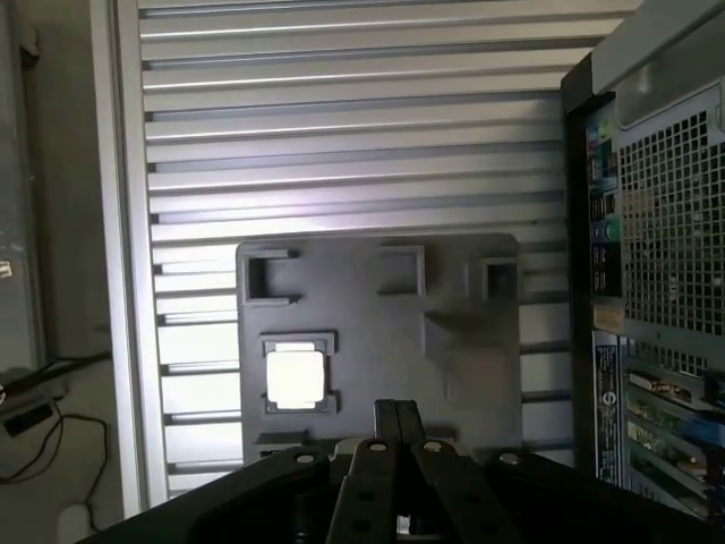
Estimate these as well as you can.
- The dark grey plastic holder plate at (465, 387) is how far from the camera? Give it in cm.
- About 34.5 centimeters from the camera.
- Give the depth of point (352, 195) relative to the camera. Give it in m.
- 0.348 meters from the camera.
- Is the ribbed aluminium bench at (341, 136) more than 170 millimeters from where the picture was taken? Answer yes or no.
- yes
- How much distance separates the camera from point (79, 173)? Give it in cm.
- Estimated at 115.6 centimeters.
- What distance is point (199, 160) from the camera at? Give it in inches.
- 13.7 inches.
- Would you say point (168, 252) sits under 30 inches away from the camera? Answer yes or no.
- yes
